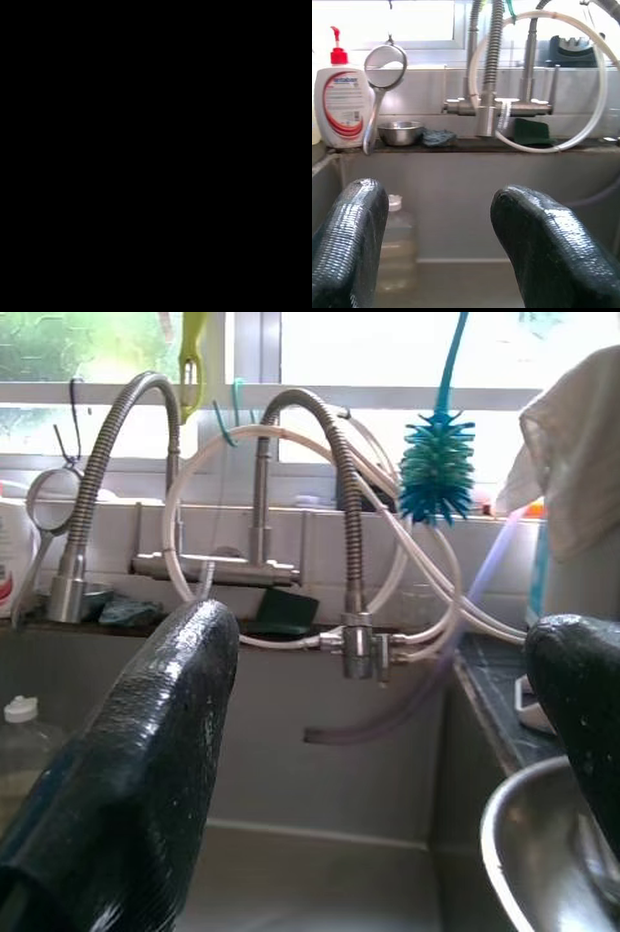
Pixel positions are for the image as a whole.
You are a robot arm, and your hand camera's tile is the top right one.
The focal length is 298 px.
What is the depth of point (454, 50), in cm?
58.0
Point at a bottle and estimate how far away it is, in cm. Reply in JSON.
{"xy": [395, 244], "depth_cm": 47.1}
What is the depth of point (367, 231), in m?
0.072
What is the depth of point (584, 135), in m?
0.482
